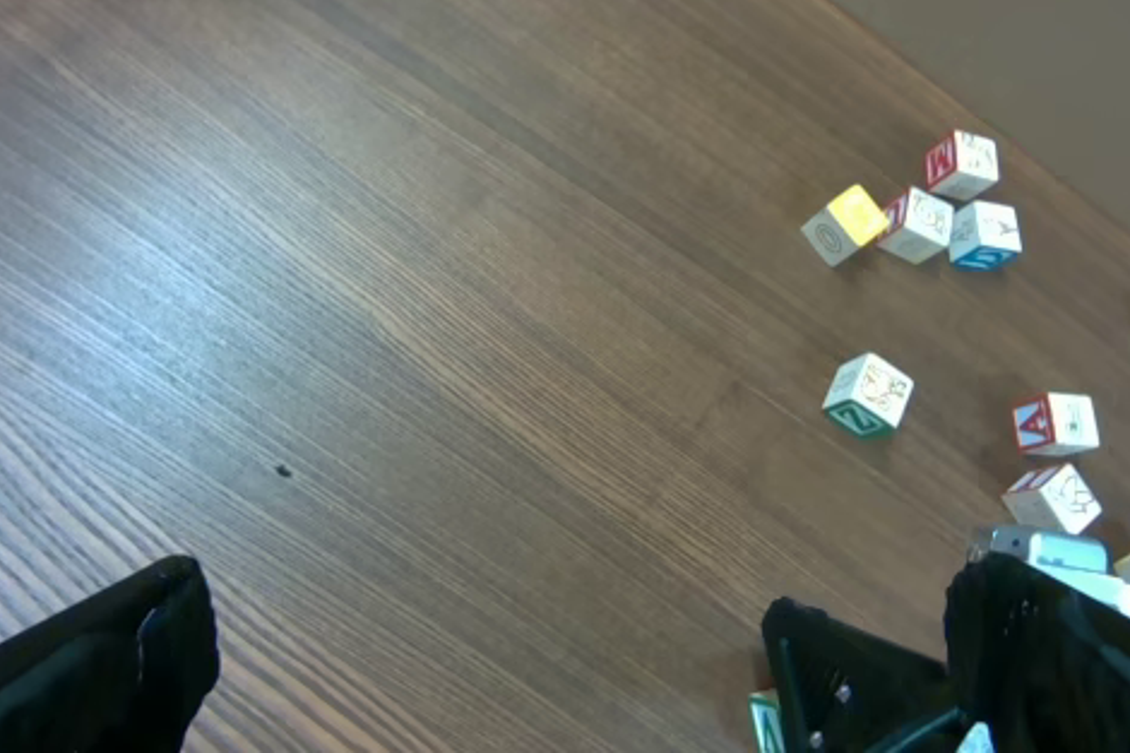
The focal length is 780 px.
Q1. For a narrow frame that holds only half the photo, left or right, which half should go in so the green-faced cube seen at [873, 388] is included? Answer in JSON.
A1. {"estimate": "right"}

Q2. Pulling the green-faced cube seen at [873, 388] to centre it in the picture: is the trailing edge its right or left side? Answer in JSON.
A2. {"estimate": "right"}

